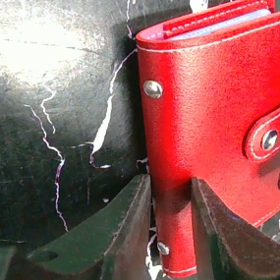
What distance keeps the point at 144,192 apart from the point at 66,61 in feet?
0.16

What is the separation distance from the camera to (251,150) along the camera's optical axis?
155mm

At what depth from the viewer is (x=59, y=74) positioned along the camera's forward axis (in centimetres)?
11.4

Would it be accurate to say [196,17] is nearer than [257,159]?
Yes

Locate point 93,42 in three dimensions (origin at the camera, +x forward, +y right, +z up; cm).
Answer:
(11.7, -1.4, 2.9)

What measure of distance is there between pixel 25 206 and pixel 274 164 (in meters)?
0.11

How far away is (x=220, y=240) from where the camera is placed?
8.3 centimetres

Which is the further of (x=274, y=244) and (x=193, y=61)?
(x=193, y=61)

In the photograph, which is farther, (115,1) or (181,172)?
(181,172)

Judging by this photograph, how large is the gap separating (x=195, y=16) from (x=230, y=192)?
2.93 inches

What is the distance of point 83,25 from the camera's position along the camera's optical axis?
11.3 cm

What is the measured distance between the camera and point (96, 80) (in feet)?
0.40

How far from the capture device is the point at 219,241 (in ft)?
0.27

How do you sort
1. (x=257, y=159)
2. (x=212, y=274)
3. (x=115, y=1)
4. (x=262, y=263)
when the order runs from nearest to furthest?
1. (x=262, y=263)
2. (x=212, y=274)
3. (x=115, y=1)
4. (x=257, y=159)

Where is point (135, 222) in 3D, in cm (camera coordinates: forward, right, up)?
(10.9, -0.1, -2.3)

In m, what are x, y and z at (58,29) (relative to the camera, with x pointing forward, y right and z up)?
(0.109, -0.023, 0.031)

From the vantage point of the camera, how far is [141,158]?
14.7 cm

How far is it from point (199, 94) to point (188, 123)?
0.01m

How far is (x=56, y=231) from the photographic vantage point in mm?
134

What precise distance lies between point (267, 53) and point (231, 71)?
2.0cm

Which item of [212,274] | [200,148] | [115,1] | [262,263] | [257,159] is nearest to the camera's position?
[262,263]

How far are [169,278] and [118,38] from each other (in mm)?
121

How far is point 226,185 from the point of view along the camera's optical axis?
0.518ft
